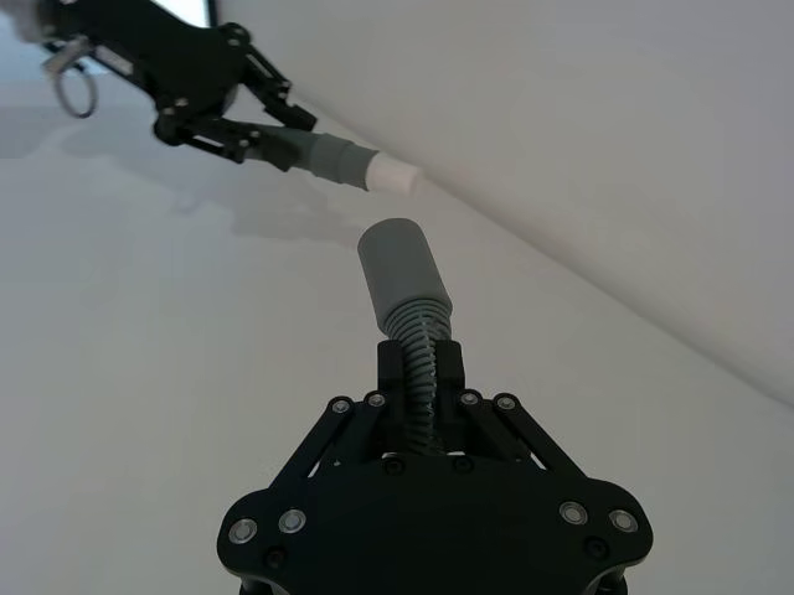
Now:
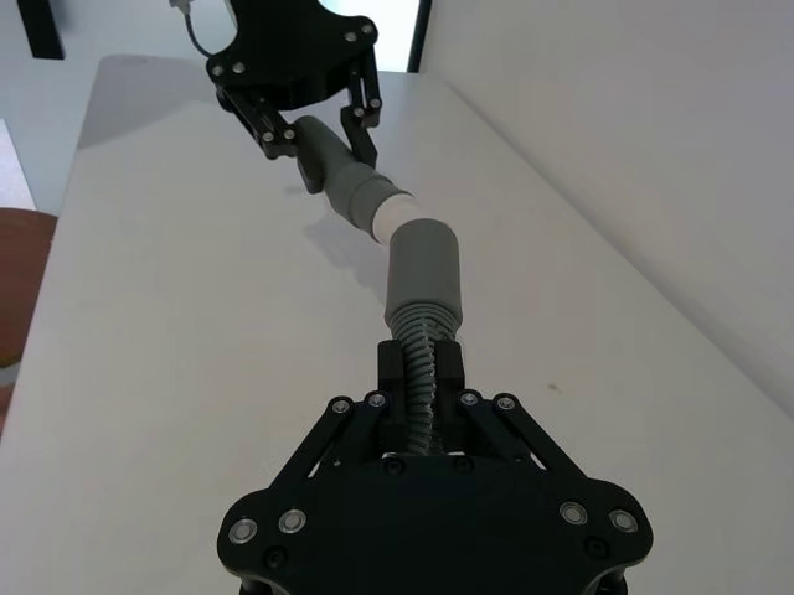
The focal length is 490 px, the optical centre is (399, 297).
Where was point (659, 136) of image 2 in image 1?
[452, 82]
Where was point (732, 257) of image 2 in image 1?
[534, 177]
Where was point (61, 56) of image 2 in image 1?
out of view
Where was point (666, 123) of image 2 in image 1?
[455, 69]
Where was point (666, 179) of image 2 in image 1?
[467, 120]
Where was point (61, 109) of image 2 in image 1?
out of view
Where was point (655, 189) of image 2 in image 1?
[461, 131]
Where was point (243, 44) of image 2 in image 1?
moved
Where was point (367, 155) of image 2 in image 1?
moved
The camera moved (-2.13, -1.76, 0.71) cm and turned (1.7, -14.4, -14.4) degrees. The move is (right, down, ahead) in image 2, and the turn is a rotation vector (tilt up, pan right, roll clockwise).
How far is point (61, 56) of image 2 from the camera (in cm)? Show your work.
Match in image 1: out of view, so can't triangulate
Depth by eye ≈ 93.1 cm
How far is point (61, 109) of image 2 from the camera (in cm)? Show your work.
Match in image 1: out of view, so can't triangulate
Depth by eye ≈ 100.3 cm
